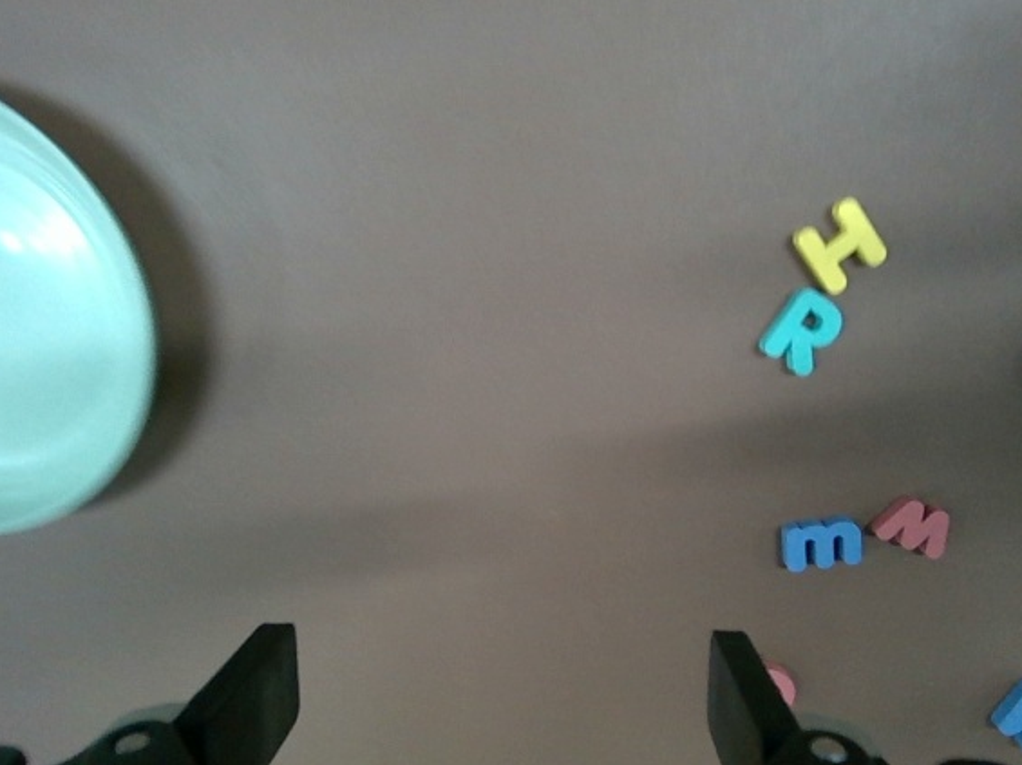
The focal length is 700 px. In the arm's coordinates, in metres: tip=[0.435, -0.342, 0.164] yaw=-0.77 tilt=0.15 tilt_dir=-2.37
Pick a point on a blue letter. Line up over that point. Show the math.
Blue letter: pixel (809, 322)
Where the gripper would land: (528, 443)
Gap right in the picture ≈ 0.130 m
Gap up in the picture ≈ 0.055 m
Picture right, in the arm's axes = (cos(yaw), sin(yaw)) = (cos(-0.77), sin(-0.77)) = (0.718, -0.696)
Picture up, in the arm's axes = (-sin(yaw), cos(yaw)) = (0.696, 0.718)
Move = gap right × picture right + gap up × picture up = 0.130 × (0.718, -0.696) + 0.055 × (0.696, 0.718) = (0.132, -0.051) m
Target = tip + move = (0.435, -0.342) + (0.132, -0.051) = (0.567, -0.393) m
Distance to move = √(0.132² + (-0.051)²) = 0.142 m
Lined up to begin with (within 0.02 m)? 0.142 ≥ 0.02, so no
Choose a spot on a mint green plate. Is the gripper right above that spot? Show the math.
Mint green plate: pixel (58, 317)
Where the gripper would land: (528, 443)
Gap right in the picture ≈ -0.210 m
Gap up in the picture ≈ 0.065 m
Picture right, in the arm's axes = (cos(yaw), sin(yaw)) = (cos(-0.77), sin(-0.77)) = (0.718, -0.696)
Picture up, in the arm's axes = (-sin(yaw), cos(yaw)) = (0.696, 0.718)
Move = gap right × picture right + gap up × picture up = -0.210 × (0.718, -0.696) + 0.065 × (0.696, 0.718) = (-0.106, 0.193) m
Target = tip + move = (0.435, -0.342) + (-0.106, 0.193) = (0.329, -0.149) m
Distance to move = √((-0.106)² + 0.193²) = 0.220 m
Lined up (within 0.02 m)? 0.220 ≥ 0.02, so no
